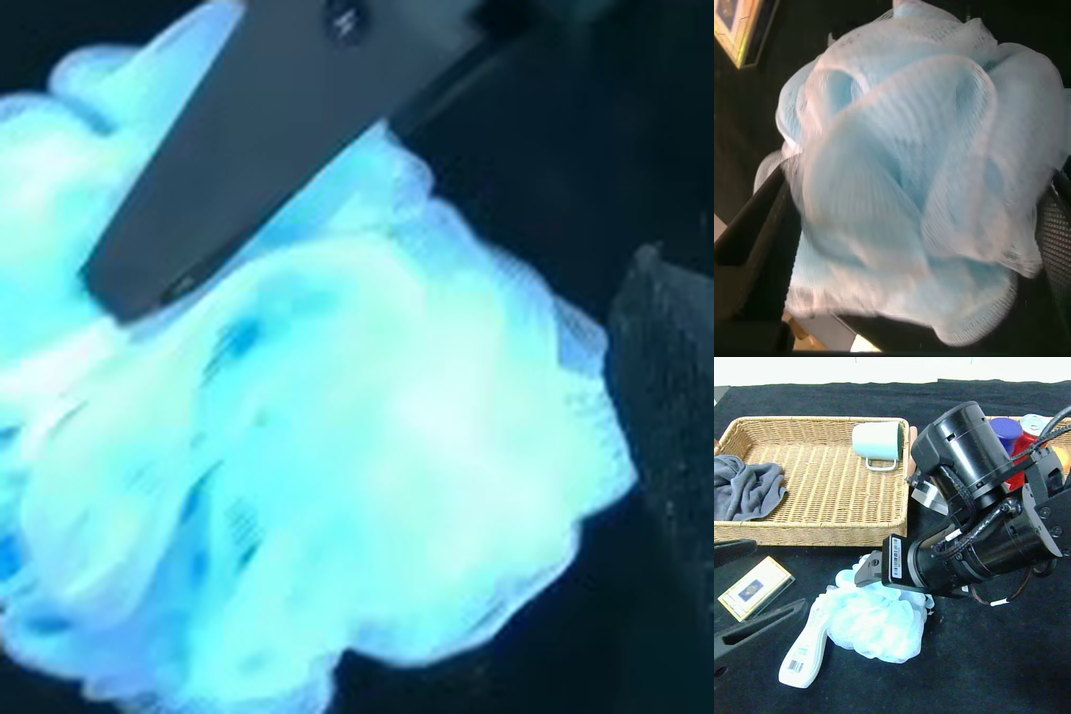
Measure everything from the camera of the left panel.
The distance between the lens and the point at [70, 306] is 21.4 centimeters.
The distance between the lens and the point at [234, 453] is 20.9 centimeters.
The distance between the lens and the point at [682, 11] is 46.0 centimeters.
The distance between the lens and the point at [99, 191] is 21.9 centimeters.
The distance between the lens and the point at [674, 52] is 44.9 centimeters.
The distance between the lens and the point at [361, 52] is 19.9 centimeters.
